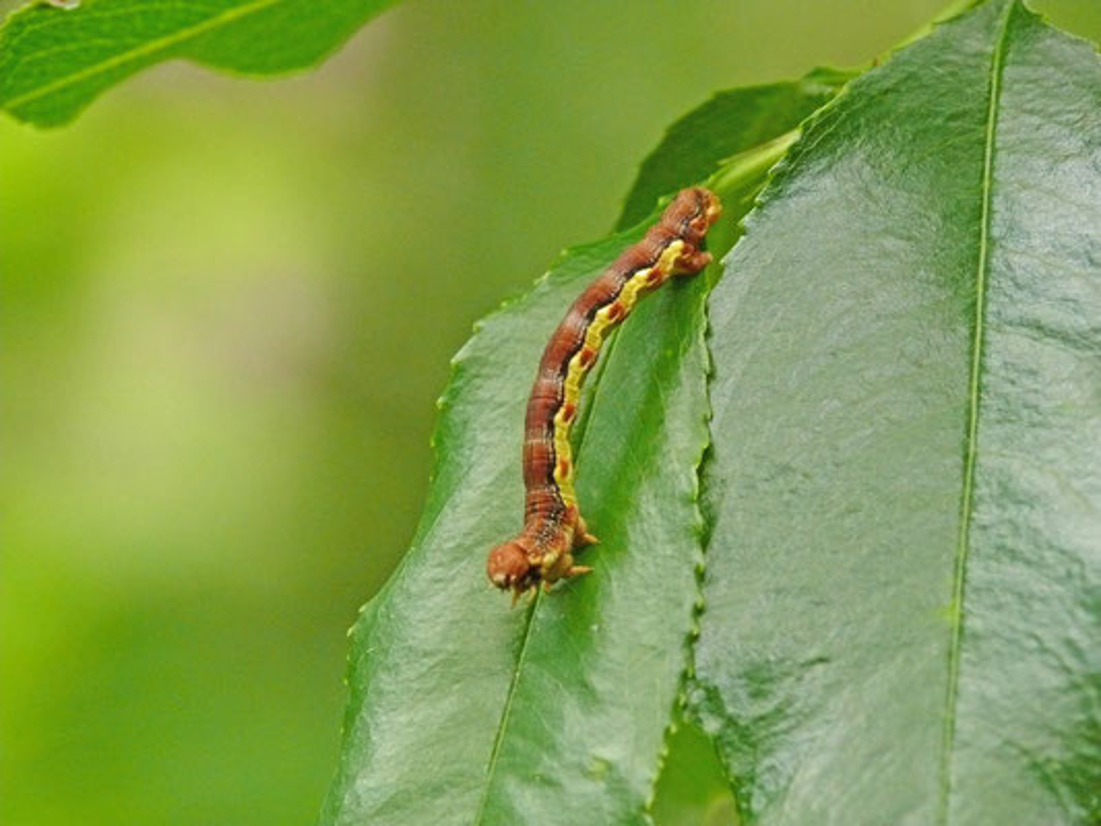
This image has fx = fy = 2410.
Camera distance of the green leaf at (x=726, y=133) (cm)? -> 14.7 centimeters
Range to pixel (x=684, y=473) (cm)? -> 11.8 centimeters
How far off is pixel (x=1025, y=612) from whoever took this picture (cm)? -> 10.9 centimeters
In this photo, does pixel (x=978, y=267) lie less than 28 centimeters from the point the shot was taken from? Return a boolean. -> true
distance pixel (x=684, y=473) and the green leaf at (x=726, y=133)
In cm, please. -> 3.6 centimeters
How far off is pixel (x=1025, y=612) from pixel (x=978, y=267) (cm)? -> 1.9 centimeters
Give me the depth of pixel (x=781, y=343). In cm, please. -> 12.0 centimeters
